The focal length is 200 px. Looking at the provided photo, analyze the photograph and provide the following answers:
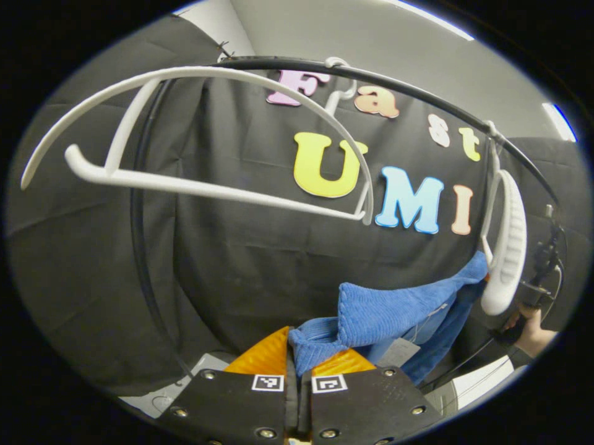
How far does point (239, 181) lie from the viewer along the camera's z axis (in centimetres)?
79.9

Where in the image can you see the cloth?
(392, 312)

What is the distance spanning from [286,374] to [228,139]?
2.973 ft

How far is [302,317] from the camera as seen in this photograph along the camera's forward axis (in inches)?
34.91

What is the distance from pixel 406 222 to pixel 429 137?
568 mm

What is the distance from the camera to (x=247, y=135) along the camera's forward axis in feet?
2.542

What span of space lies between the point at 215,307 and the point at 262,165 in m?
0.822

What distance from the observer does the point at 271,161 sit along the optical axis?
799 millimetres

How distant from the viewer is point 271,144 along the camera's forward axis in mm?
790

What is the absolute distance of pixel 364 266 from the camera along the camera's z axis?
85.8 centimetres

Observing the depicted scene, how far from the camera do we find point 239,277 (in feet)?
2.759

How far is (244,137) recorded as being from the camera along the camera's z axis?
77.4cm

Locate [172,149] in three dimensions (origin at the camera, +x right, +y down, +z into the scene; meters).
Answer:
(-0.538, -0.359, 0.676)

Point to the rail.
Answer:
(398, 86)

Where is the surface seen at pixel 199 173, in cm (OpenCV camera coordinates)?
(-42.9, -24.7, 77.2)

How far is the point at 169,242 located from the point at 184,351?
2.386 ft
